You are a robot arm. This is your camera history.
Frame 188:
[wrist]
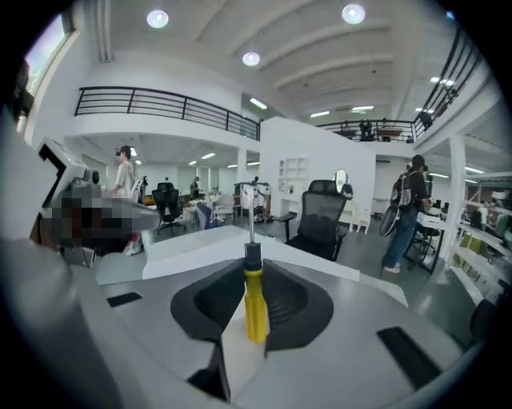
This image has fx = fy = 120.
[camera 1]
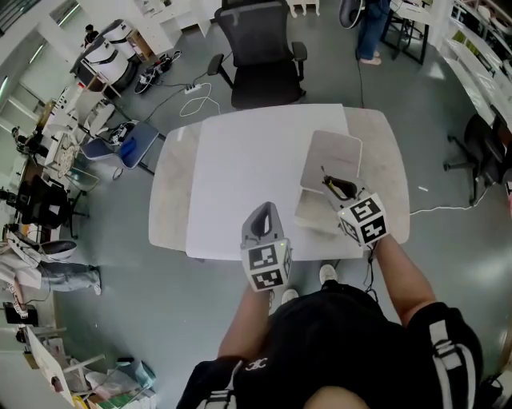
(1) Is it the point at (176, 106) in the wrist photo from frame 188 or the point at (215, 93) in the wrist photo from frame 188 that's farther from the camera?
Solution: The point at (215, 93) in the wrist photo from frame 188.
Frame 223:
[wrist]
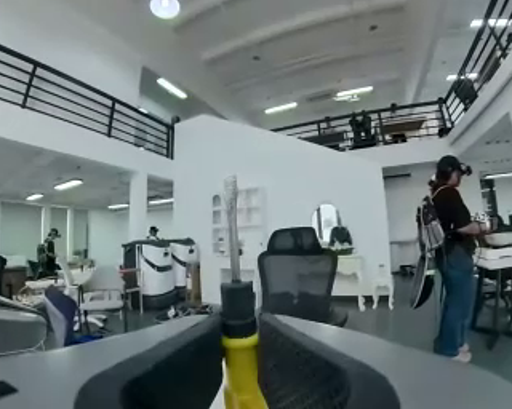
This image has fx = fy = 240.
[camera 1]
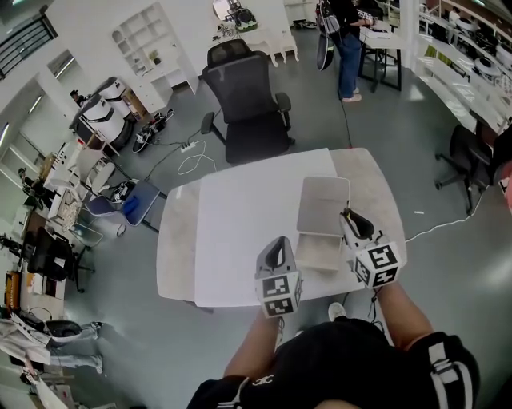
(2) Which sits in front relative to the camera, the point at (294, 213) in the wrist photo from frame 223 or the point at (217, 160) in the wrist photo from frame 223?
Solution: The point at (294, 213) in the wrist photo from frame 223.
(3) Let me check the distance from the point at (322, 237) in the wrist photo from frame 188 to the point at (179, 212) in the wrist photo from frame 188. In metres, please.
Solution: 2.44m.
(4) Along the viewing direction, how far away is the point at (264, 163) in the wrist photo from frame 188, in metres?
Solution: 4.39m.
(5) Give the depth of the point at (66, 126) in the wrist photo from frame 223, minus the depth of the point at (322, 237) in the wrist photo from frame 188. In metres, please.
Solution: 1.57m.
